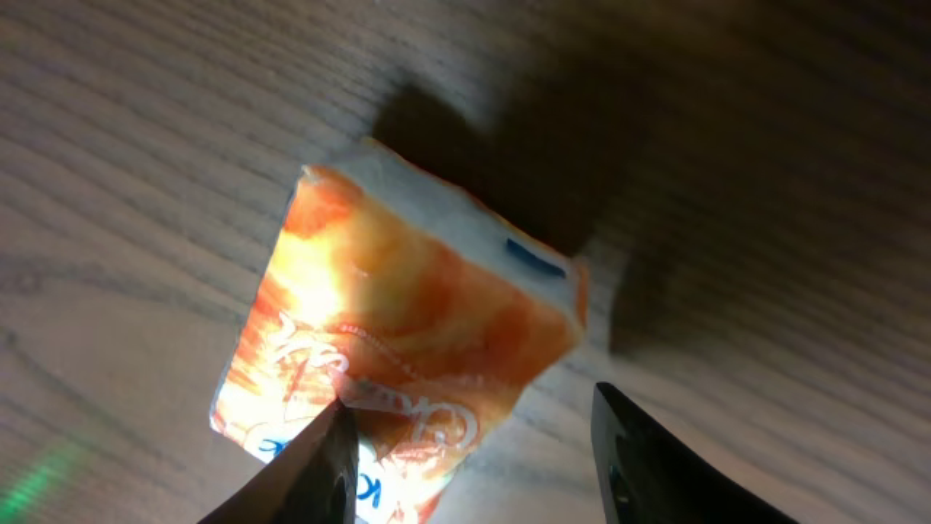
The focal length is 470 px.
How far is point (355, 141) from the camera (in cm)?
9.7
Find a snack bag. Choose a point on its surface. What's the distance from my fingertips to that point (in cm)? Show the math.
Where the fingertips would meet: at (460, 433), depth ≈ 9.5 cm
Snack bag: at (418, 307), depth ≈ 7.7 cm
Ahead = object depth - fingertip depth = 7.7 - 9.5 = -1.8 cm
Right of the fingertips ≈ -0.7 cm
Down from the fingertips ≈ -2.7 cm
Straight-line distance = sqrt(ahead^2 + right^2 + down^2) = sqrt((-1.8)^2 + (-0.7)^2 + (-2.7)^2) = 3.3 cm
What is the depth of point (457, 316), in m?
0.077
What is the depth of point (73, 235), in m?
0.120
